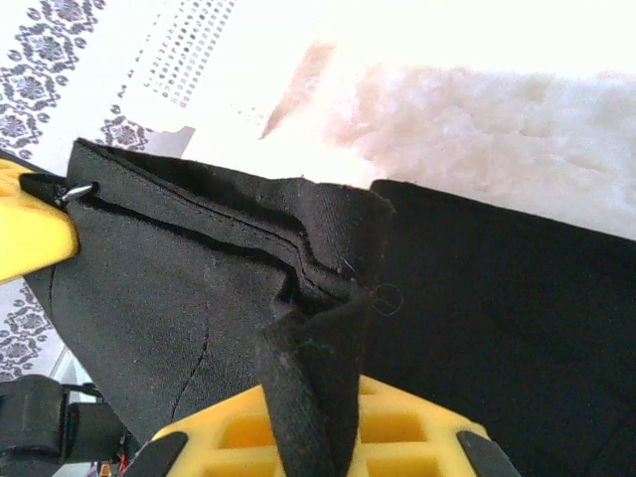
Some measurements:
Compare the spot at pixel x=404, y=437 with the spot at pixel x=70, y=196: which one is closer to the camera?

spot at pixel x=404, y=437

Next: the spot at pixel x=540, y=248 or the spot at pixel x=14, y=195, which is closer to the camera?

spot at pixel x=14, y=195

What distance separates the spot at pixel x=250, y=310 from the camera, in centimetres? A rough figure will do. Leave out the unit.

11

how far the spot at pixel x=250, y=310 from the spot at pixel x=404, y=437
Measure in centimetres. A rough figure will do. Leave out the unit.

6

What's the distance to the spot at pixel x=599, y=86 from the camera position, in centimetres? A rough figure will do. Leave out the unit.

23

